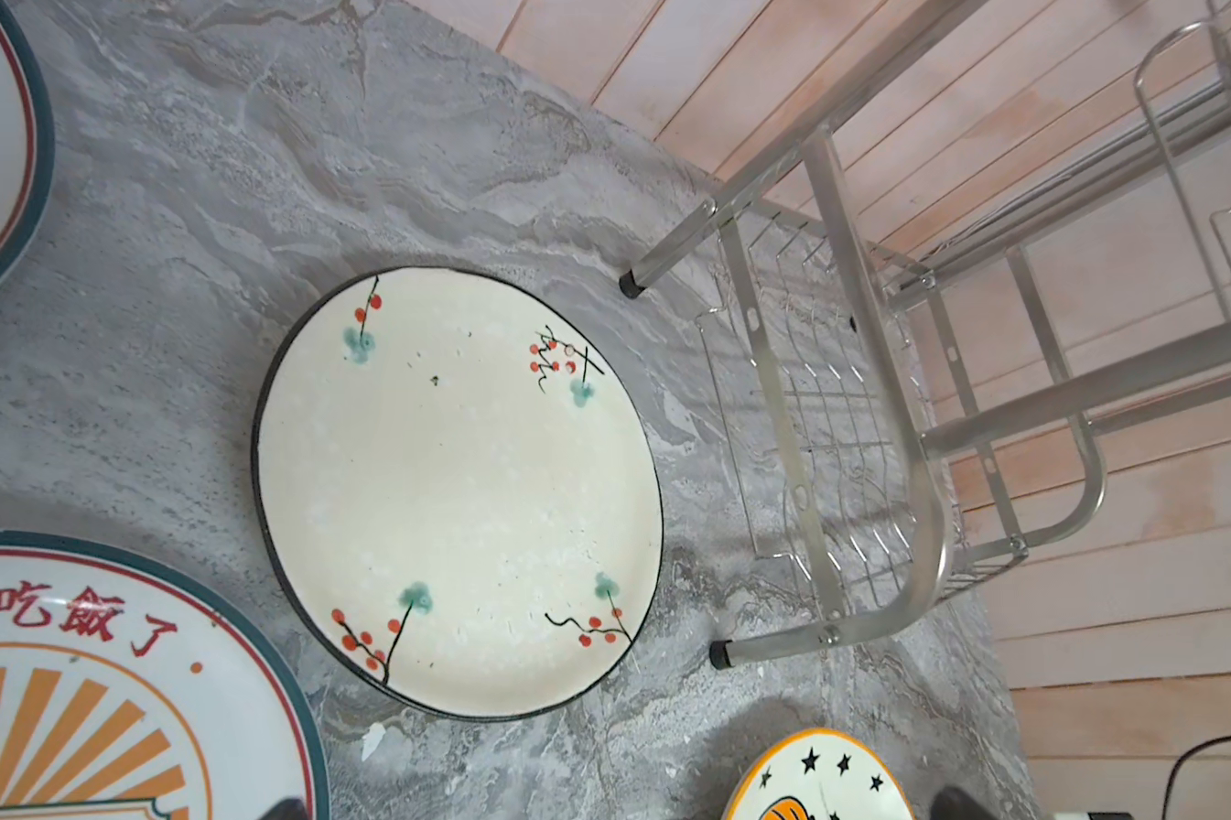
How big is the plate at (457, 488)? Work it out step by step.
Physical span ≈ 19.2 cm
Edges: (399, 269), (516, 716)
Span in pixels = √((516 - 399)² + (716 - 269)²) = 462 px
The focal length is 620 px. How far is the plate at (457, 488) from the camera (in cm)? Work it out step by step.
Depth = focal length · physical span / span in pixels = 620 · 19.2 / 462 = 25.8 cm
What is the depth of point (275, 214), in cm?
27.2
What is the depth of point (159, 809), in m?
0.190
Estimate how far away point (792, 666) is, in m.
0.411
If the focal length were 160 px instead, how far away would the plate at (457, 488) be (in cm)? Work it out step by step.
Depth = focal length · physical span / span in pixels = 160 · 19.2 / 462 = 6.6 cm
